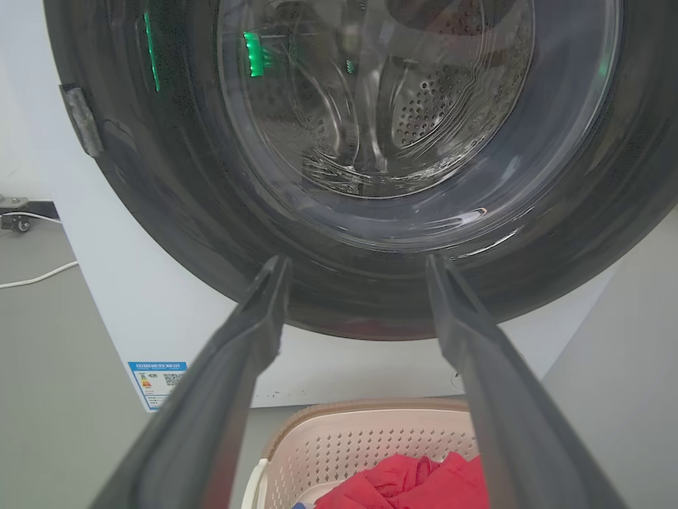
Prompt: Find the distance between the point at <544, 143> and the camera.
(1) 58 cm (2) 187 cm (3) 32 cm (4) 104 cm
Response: 3

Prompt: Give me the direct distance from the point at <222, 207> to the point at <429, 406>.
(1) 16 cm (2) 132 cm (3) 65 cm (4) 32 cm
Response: 4

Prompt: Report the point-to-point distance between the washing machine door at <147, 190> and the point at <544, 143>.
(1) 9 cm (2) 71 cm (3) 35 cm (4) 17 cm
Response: 3

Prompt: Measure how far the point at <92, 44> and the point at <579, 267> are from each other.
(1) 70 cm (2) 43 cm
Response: 2

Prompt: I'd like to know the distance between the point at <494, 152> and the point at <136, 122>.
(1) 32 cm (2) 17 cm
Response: 1

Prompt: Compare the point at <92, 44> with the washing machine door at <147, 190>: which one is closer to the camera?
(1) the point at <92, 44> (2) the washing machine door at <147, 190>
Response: 1

